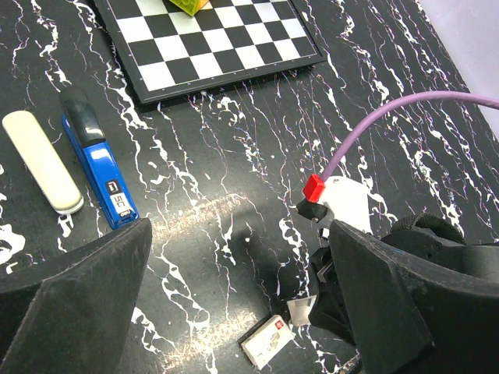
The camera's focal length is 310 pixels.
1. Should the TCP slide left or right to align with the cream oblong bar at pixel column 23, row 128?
left
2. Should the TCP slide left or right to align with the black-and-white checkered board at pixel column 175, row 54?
left
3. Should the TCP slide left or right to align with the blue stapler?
left
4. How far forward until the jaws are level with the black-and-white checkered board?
roughly 12.4in
